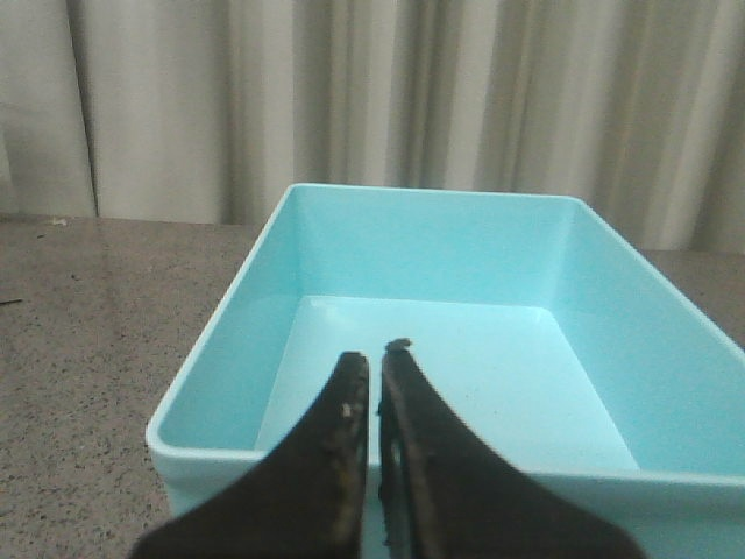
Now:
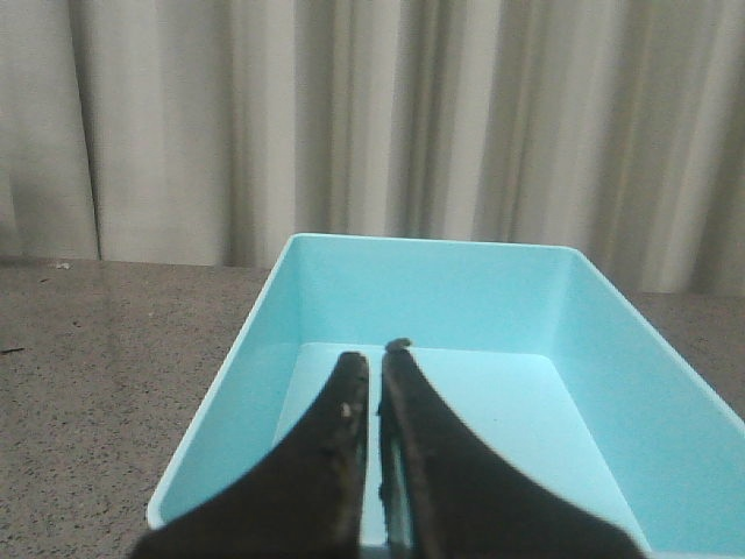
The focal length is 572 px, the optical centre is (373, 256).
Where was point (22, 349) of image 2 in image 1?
[20, 301]
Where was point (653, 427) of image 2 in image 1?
[654, 369]
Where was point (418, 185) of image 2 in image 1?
[419, 141]
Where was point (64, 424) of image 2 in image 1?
[64, 371]
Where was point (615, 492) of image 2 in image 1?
[614, 435]
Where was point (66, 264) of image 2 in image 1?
[64, 221]
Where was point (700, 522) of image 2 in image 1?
[700, 458]
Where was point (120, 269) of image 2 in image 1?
[118, 226]
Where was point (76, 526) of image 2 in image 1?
[77, 467]
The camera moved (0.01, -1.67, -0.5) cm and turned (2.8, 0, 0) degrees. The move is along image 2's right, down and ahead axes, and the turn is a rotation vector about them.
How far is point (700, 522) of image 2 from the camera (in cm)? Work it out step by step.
Match in image 1: (700, 458)
Lens distortion: small
Without the rotation = (700, 458) rotated by (-2.8, 0, 0) degrees = (706, 490)
Parallax in y = 490 - 522 = -32 px
Pixels from centre = 490 - 256 = 234 px
Depth = (focal length * move down - pixels from centre * move ahead) / parallax = (572 * (-1.67) - 234 * (-0.5)) / (-32) = (-955.24 - (-117)) / (-32) = -838.24 / (-32) = 26.2 cm
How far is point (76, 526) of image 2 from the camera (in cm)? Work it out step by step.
Match in image 1: (77, 467)
Lens distortion: small
Without the rotation = (77, 467) rotated by (-2.8, 0, 0) degrees = (71, 499)
Parallax in y = 499 - 526 = -27 px
Pixels from centre = 499 - 256 = 243 px
Depth = (focal length * move down - pixels from centre * move ahead) / parallax = (572 * (-1.67) - 243 * (-0.5)) / (-27) = (-955.24 - (-121.5)) / (-27) = -833.74 / (-27) = 30.9 cm
